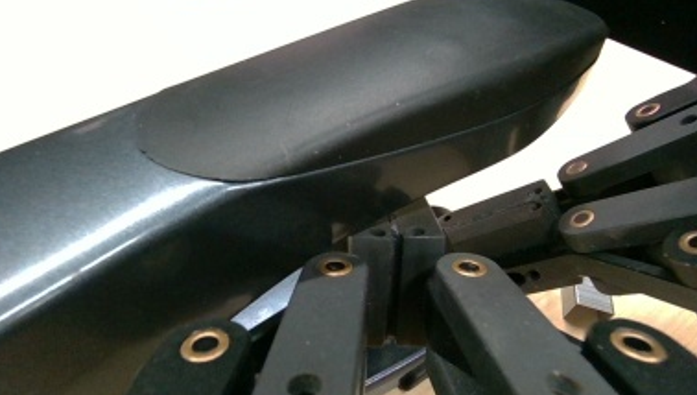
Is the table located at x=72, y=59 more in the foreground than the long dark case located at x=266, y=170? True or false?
False
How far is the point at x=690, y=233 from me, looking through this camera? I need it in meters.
0.068 meters
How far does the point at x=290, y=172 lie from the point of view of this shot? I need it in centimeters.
7.1 centimeters
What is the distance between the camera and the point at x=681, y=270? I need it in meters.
0.065 meters
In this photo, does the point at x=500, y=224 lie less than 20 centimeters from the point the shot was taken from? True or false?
True
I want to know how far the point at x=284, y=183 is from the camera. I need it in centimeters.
7.1 centimeters
